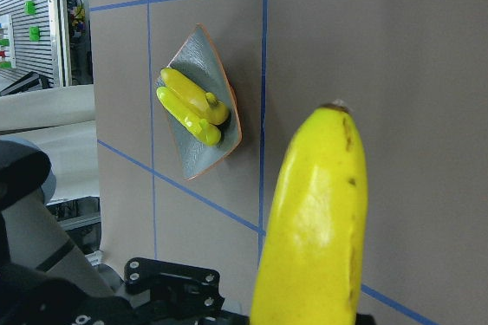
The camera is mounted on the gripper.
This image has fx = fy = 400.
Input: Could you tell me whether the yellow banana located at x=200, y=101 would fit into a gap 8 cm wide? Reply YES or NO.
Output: YES
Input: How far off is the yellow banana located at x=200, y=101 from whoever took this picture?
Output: approx. 64.7 cm
